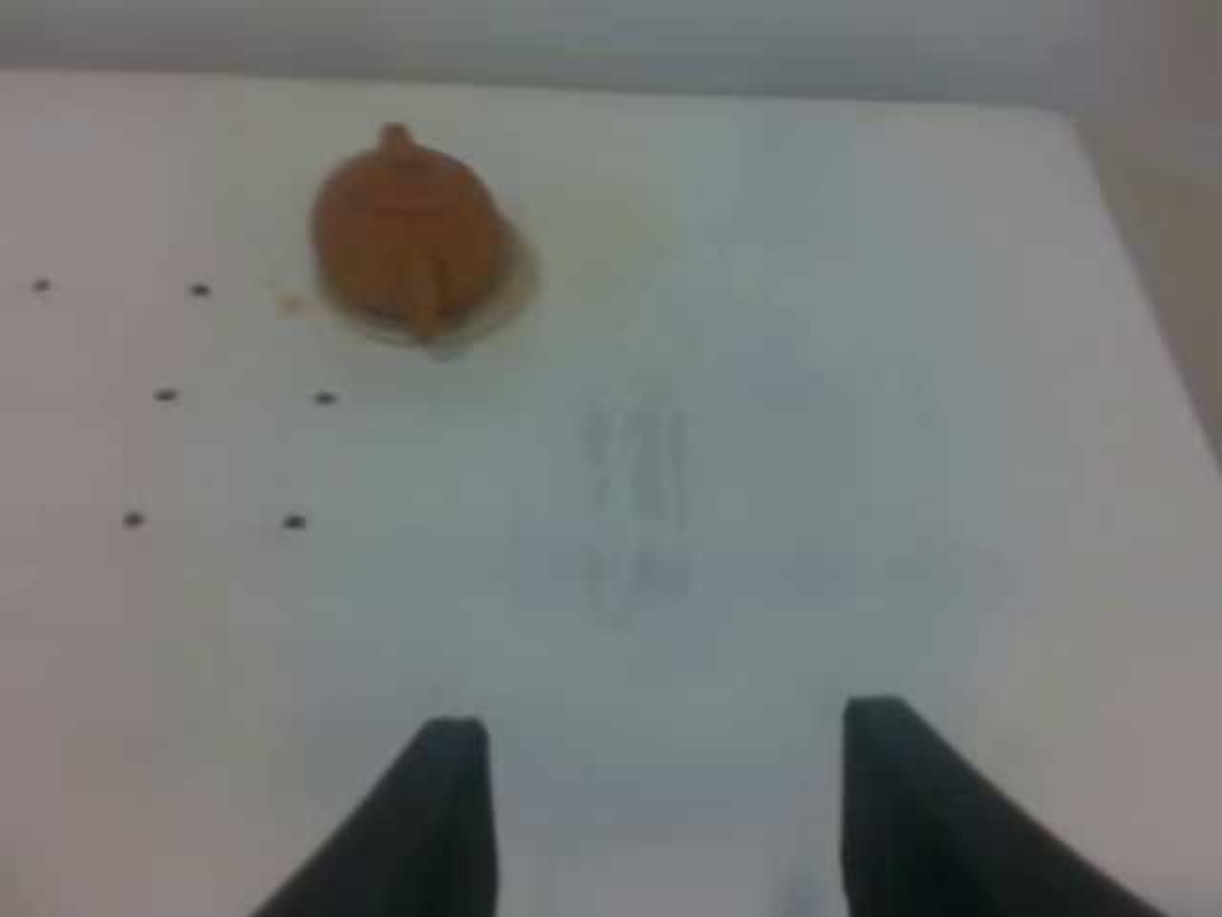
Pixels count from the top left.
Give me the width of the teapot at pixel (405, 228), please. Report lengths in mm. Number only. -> 90
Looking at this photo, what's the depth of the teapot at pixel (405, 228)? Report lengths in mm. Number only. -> 529
